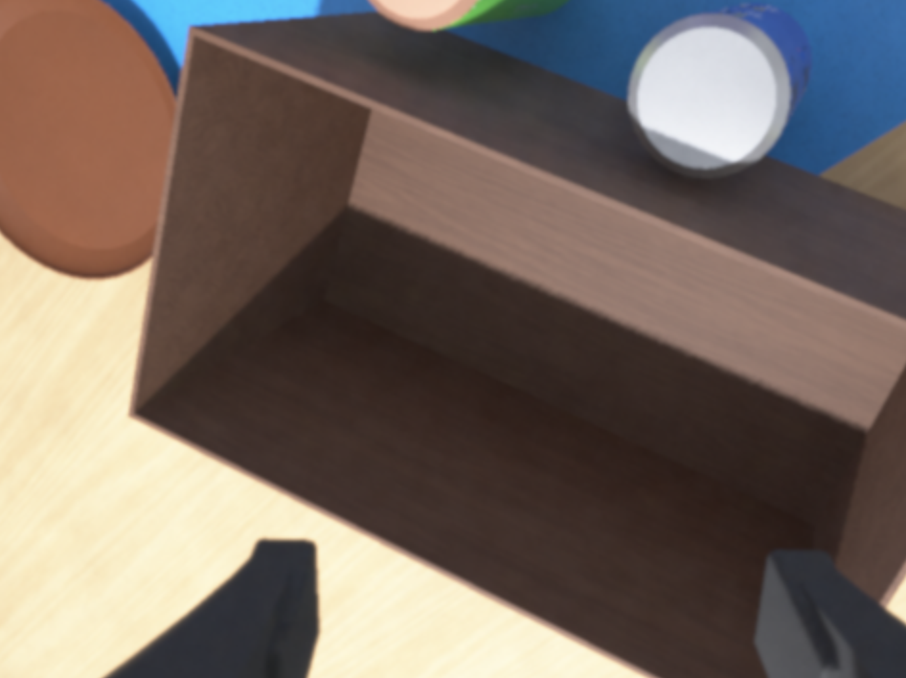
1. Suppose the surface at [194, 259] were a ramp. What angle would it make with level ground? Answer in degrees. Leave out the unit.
90
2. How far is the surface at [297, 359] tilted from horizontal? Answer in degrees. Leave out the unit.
90
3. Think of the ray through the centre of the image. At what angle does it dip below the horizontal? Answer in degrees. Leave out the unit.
60
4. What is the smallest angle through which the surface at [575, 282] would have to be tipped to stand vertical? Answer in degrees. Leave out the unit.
90
